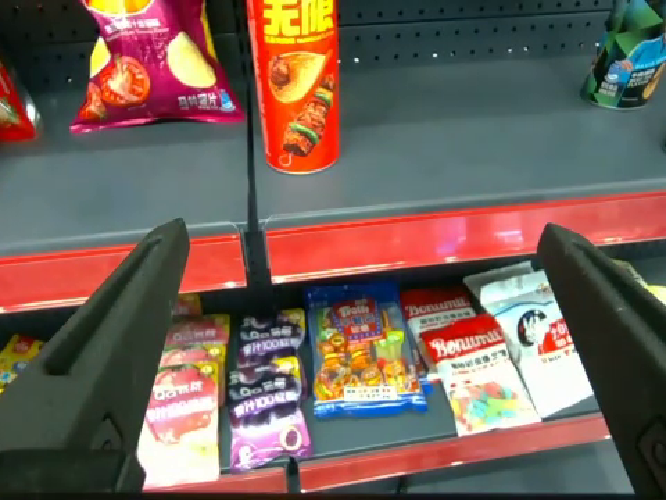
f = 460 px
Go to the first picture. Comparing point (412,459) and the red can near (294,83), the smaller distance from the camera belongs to the red can near (294,83).
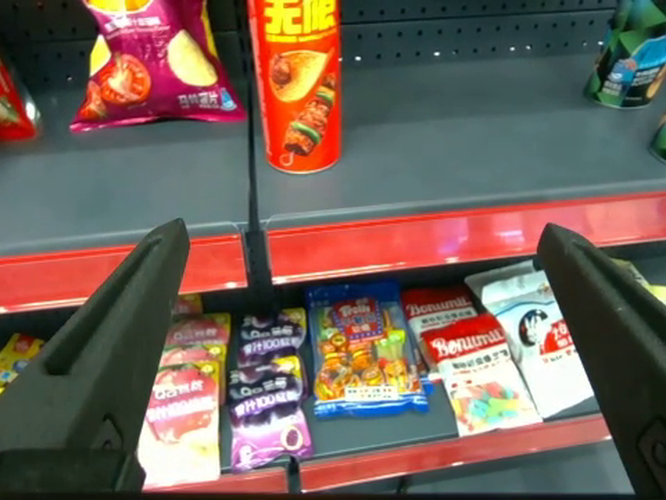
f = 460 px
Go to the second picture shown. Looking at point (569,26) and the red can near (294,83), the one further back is point (569,26).
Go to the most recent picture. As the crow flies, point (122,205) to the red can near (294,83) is 0.161m.
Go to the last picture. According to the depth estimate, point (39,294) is 0.321m from the camera.
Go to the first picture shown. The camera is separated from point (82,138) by 0.449m.
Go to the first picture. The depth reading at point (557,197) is 0.350m.
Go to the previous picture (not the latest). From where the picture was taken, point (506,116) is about 0.471m away.
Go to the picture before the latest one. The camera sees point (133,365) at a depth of 0.094m.
